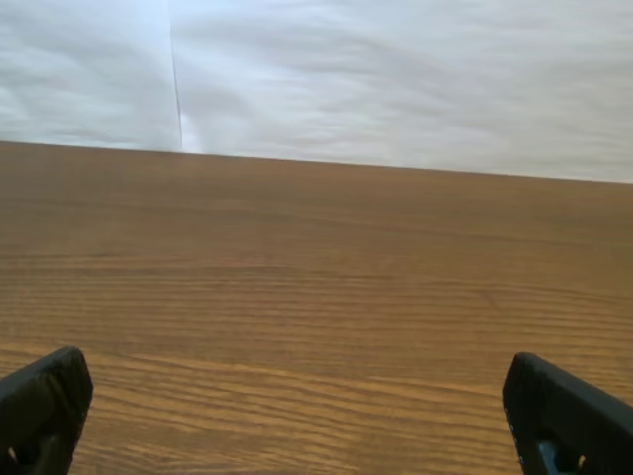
Query: closer to camera: the surface at column 301, row 69 or the surface at column 187, row 443? Answer in a sentence.
Result: Of the surface at column 301, row 69 and the surface at column 187, row 443, the camera is closer to the surface at column 187, row 443.
Query: For this photo, is the pale wall at column 402, row 79 or the surface at column 116, row 246 closer to the camera? Answer in a sentence.
Result: Of the two, the pale wall at column 402, row 79 and the surface at column 116, row 246, the one nearest the camera is the surface at column 116, row 246.
Query: The surface at column 177, row 71 is how far from the camera? Round it. Answer in a sentence.
Result: The picture puts the surface at column 177, row 71 at a depth of 0.58 meters.
Query: Depth reading at the surface at column 454, row 264? Round it. Answer in a sentence.
Result: The z-distance from the camera to the surface at column 454, row 264 is 0.44 meters.
Query: Of the surface at column 617, row 264 and the surface at column 347, row 298, which is a longer way from the camera? Answer in a sentence.
Result: Comparing the surface at column 617, row 264 with the surface at column 347, row 298, the object at greater depth is the surface at column 617, row 264.
